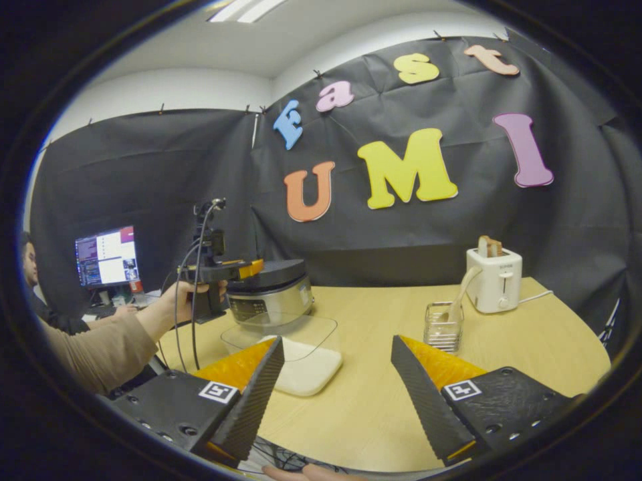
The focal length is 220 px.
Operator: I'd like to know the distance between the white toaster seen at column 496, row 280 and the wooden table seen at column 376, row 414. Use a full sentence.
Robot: The wooden table seen at column 376, row 414 lies at a distance from the white toaster seen at column 496, row 280 of about 0.444m.
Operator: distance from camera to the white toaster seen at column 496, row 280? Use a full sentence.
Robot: The estimated depth of the white toaster seen at column 496, row 280 from the camera is 0.409m.
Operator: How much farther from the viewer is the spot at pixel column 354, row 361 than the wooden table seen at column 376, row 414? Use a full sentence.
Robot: The depth offset of the spot at pixel column 354, row 361 relative to the wooden table seen at column 376, row 414 is 0.164m.
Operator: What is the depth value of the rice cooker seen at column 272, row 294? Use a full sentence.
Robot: The camera sees the rice cooker seen at column 272, row 294 at a depth of 0.548m.
